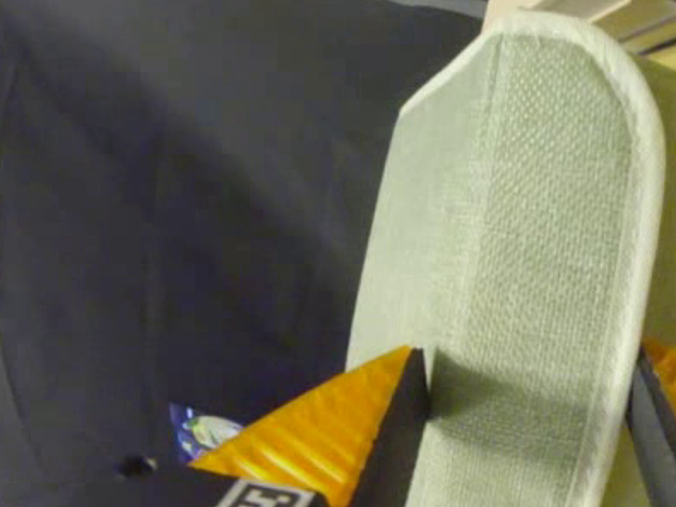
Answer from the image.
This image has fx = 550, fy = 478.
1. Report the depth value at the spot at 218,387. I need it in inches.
46.9 in.
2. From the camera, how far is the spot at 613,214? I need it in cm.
11.3 cm.
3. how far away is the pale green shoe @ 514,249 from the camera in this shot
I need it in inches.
4.8 in.
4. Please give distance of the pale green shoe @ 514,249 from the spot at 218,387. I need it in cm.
117.0 cm.
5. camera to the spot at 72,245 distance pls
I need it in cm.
110.3 cm.
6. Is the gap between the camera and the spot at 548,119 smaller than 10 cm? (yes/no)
No.
